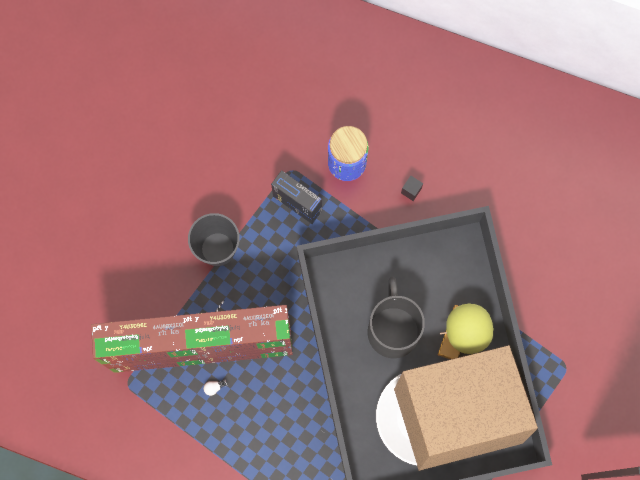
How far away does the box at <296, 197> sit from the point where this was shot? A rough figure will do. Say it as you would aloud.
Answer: Seven feet.
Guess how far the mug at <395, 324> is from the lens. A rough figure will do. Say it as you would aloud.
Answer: Seven feet.
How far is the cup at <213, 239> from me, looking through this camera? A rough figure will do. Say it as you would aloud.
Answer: Seven feet.
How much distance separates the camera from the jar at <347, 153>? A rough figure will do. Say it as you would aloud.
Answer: Six feet.
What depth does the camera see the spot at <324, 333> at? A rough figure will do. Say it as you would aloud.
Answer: Seven feet.
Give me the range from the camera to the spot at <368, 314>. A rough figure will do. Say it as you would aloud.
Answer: Seven feet.
